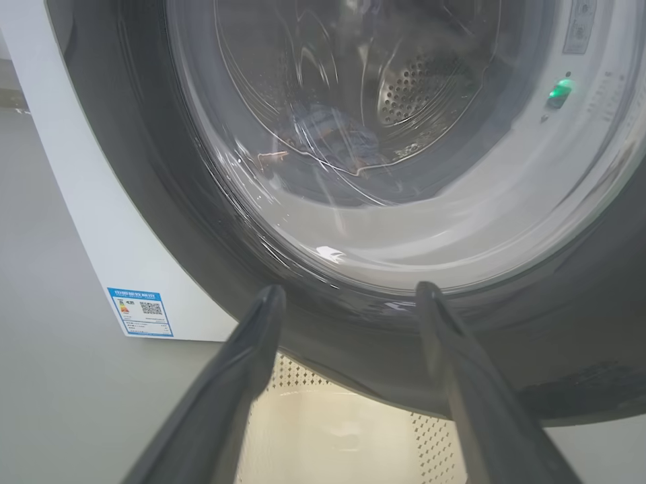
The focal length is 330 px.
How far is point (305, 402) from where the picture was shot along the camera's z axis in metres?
0.50

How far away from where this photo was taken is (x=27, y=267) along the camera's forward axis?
2.061 feet

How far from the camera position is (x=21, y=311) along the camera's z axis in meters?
0.56

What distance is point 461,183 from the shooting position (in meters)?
0.36

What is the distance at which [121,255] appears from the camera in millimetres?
409

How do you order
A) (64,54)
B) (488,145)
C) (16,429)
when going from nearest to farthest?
(64,54)
(488,145)
(16,429)

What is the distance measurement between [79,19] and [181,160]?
4.45 inches

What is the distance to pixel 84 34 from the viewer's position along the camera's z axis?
225 mm

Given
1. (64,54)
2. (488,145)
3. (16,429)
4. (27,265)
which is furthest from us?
(27,265)

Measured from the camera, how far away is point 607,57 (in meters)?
0.26

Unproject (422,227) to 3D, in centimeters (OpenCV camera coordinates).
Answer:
(12.5, -1.7, 39.5)

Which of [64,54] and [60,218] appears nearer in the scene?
[64,54]

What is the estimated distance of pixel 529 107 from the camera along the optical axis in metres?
0.30

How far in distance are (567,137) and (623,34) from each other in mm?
98

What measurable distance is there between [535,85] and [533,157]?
7.8 cm

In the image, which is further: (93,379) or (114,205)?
(93,379)

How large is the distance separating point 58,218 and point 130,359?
0.38 m

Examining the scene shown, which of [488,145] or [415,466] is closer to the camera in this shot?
[488,145]

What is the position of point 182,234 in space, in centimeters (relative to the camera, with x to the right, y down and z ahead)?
(-12.6, -0.6, 31.4)

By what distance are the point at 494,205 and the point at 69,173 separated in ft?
1.47

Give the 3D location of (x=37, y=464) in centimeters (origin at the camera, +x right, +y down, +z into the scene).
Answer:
(-33.6, 26.3, 41.1)

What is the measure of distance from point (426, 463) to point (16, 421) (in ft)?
1.74

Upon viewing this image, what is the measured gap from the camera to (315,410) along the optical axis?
494 millimetres
